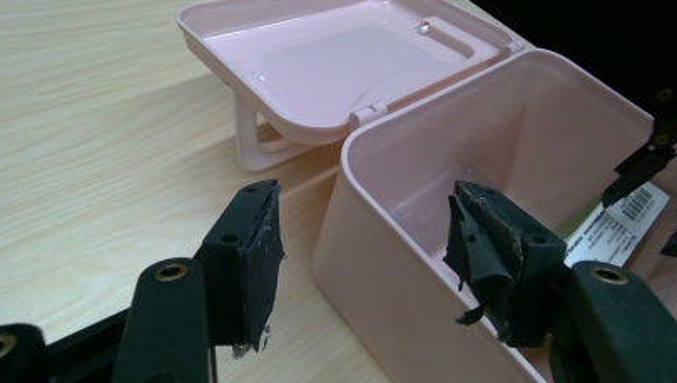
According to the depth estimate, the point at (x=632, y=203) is 24 centimeters from the camera.
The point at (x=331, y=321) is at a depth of 25 centimeters.
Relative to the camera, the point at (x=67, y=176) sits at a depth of 27 centimeters.
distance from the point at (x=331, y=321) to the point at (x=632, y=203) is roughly 21 centimeters
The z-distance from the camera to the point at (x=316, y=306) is 25 centimeters.
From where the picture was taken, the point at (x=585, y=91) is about 26 centimeters away.
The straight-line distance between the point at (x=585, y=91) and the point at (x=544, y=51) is 4 centimeters.
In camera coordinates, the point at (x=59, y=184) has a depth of 26 centimeters.
